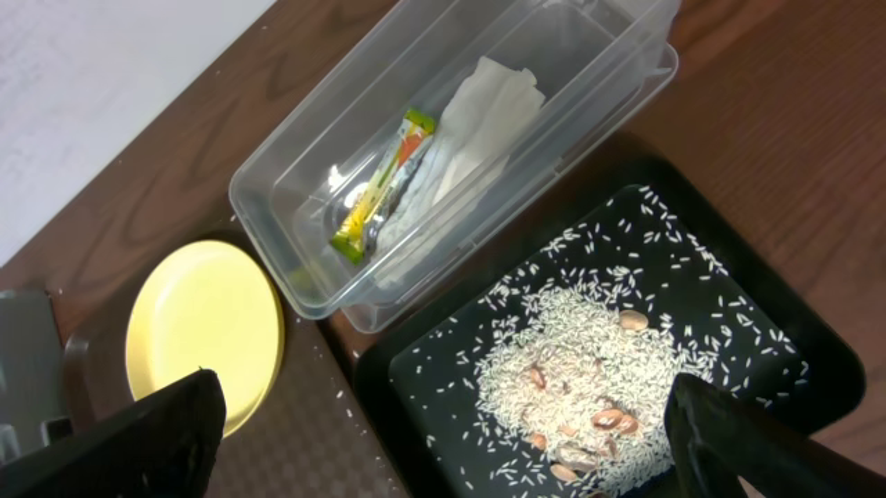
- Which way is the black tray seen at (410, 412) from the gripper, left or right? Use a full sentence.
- Relative to the end effector, the black tray seen at (410, 412) falls on the left.
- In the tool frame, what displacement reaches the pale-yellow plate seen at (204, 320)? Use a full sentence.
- In the gripper's frame, the offset from the fingertips to the pale-yellow plate seen at (204, 320) is 23.2 cm left, 17.5 cm down and 29.5 cm forward.
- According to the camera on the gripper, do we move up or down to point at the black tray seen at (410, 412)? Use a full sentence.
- The gripper, to aim squarely at the black tray seen at (410, 412), must move in the image down.
